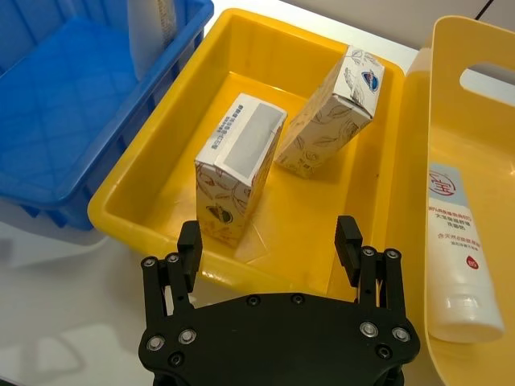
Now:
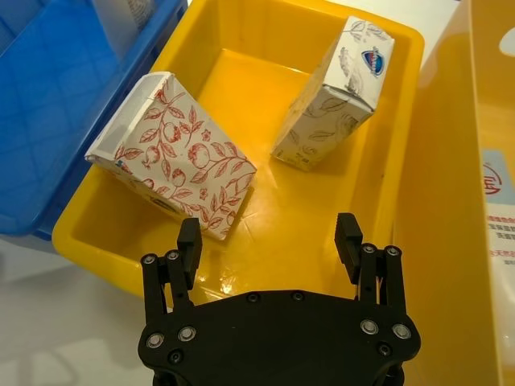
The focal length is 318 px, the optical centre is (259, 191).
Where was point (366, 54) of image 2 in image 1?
[365, 74]
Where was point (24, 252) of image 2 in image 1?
[35, 239]
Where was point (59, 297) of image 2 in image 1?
[69, 283]
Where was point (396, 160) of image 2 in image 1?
[388, 163]
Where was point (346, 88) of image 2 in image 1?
[351, 97]
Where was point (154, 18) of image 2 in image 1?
[179, 36]
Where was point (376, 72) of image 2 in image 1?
[373, 89]
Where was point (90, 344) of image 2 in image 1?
[98, 330]
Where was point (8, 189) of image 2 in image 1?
[21, 180]
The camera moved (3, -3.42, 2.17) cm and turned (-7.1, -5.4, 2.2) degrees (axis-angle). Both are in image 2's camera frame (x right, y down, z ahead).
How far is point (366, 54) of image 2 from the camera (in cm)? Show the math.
Same point in image 1: (365, 74)
Lens distortion: small
Corrected for the turn = (365, 74) rotated by (7.1, 5.4, -2.2) degrees = (401, 16)
Disparity in y = 16 - 54 = -38 px
Pixels from centre = 16 - 191 = -175 px
Depth = (focal length * move down - pixels from centre * move ahead) / disparity = (318 * (-3.42) - (-175) * 2.17) / (-38) = (-1087.56 - (-379.75)) / (-38) = -707.81 / (-38) = 18.6 cm
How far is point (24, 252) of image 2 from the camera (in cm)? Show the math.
Same point in image 1: (35, 239)
Lens distortion: small
Corrected for the turn = (35, 239) rotated by (7.1, 5.4, -2.2) degrees = (81, 205)
Disparity in x = 81 - 24 = 57 px
Pixels from centre = 81 - 259 = -178 px
Depth = (focal length * move right - pixels from centre * move ahead) / disparity = (318 * 3 - (-178) * 2.17) / 57 = (954 - (-386.26)) / 57 = 1340.26 / 57 = 23.5 cm
